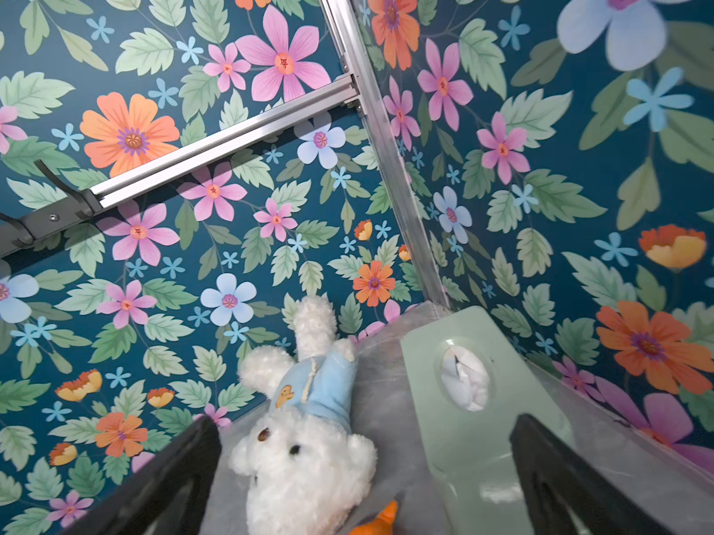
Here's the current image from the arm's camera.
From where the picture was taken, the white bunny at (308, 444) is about 11.6 inches away.
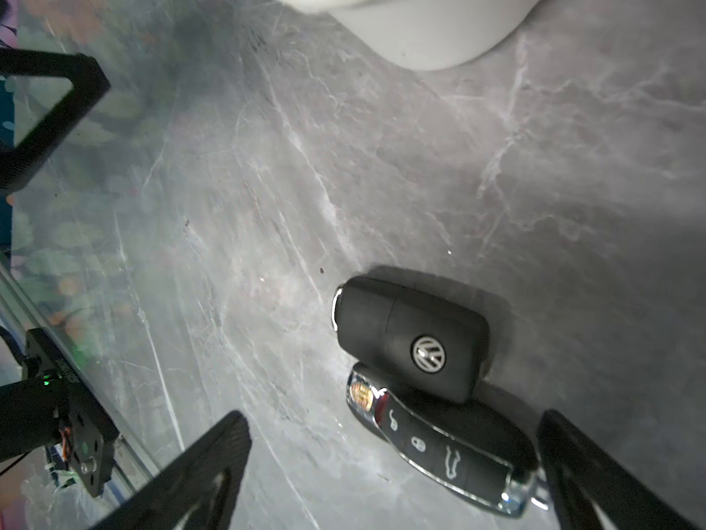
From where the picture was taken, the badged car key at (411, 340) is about 4.3 inches away.
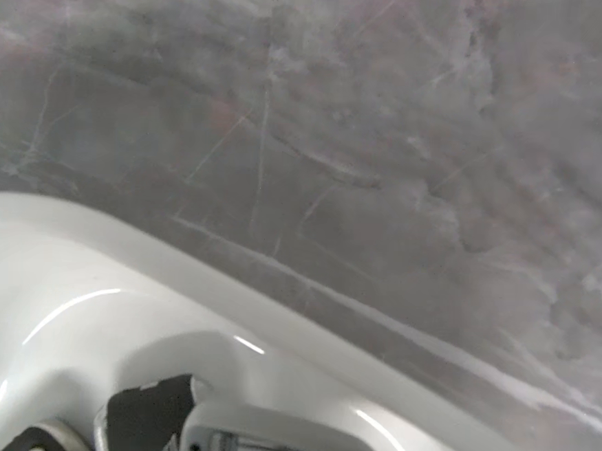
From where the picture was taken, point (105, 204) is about 5.4 inches away.
